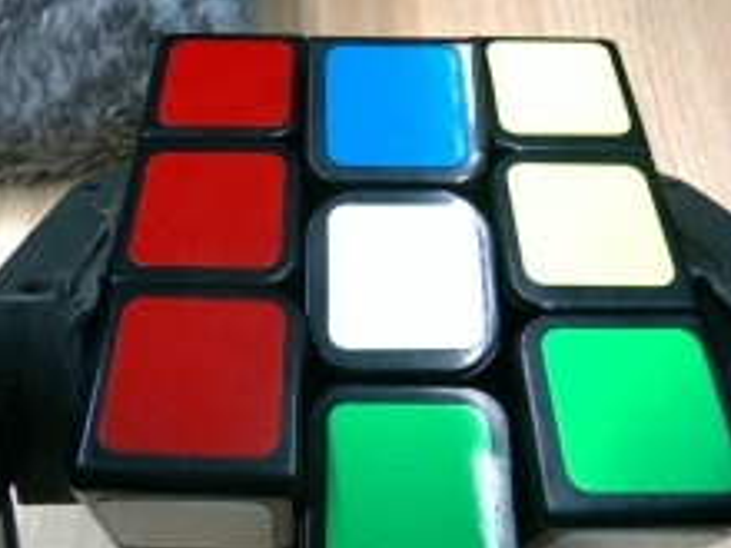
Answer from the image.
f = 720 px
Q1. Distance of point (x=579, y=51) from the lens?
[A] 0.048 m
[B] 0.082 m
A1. [B]

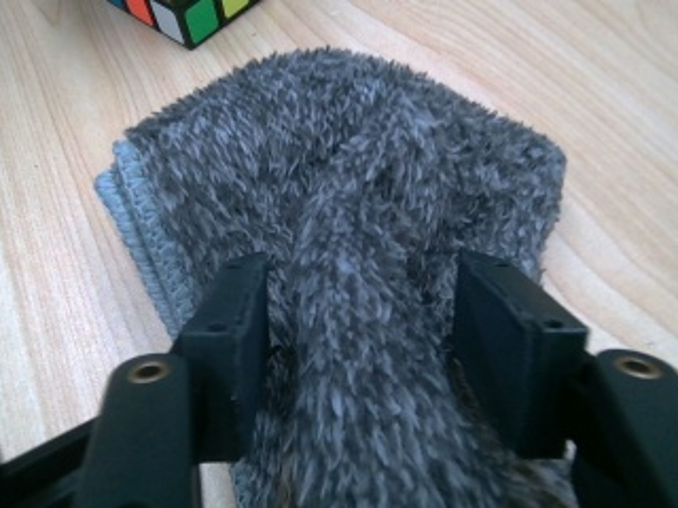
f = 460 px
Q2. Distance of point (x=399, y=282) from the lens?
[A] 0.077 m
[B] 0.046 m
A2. [A]

